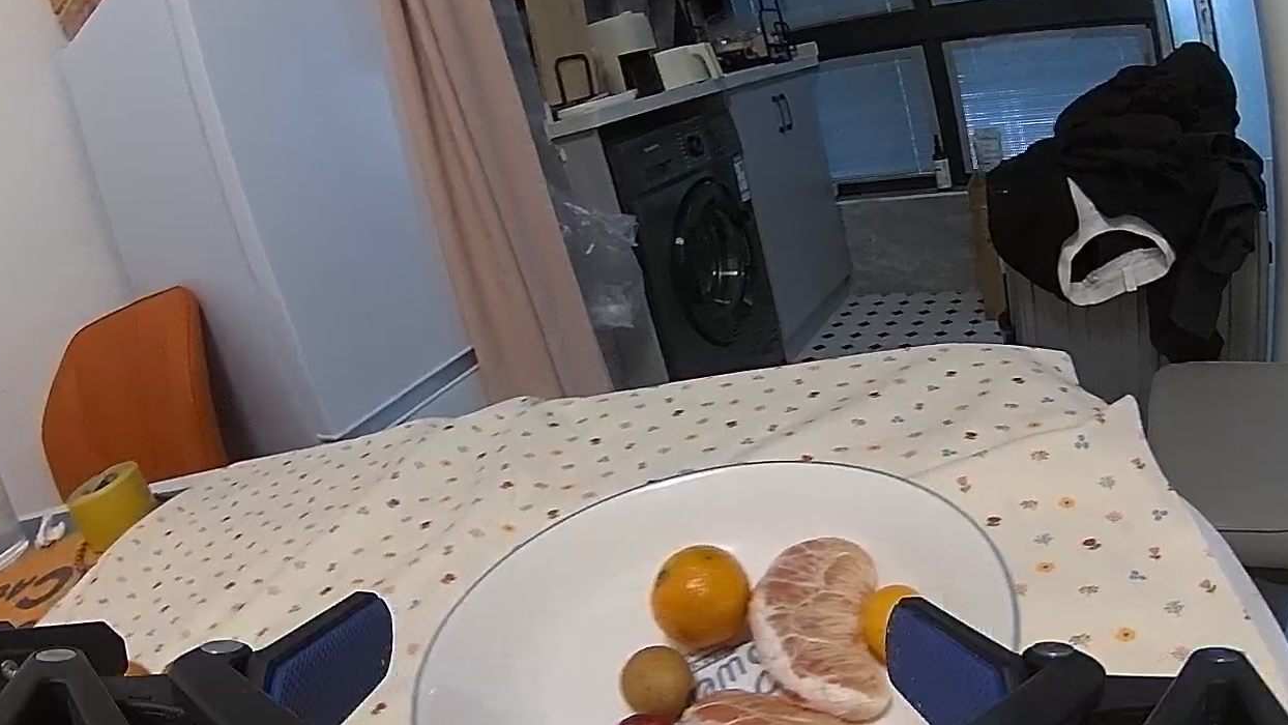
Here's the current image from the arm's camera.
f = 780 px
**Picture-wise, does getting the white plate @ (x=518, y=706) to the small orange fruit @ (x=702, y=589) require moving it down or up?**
up

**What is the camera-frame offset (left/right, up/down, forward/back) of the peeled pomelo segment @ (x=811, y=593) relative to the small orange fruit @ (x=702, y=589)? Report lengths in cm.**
right: 4.0 centimeters, down: 0.2 centimeters, back: 0.1 centimeters

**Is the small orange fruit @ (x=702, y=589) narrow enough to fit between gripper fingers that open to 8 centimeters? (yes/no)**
yes

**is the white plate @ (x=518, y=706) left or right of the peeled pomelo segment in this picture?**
left

